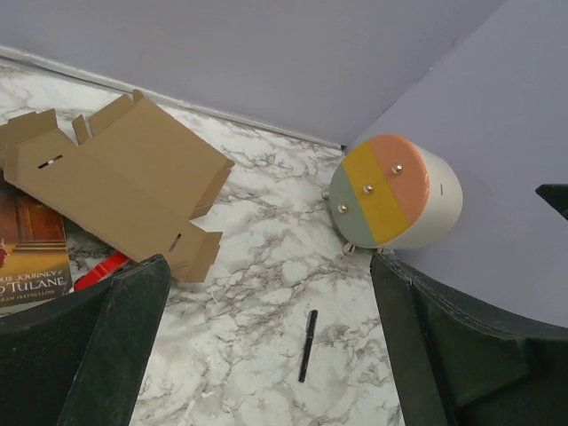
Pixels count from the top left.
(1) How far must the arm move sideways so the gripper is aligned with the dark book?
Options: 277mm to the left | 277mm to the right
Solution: 277mm to the left
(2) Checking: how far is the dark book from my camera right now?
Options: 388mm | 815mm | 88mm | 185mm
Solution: 388mm
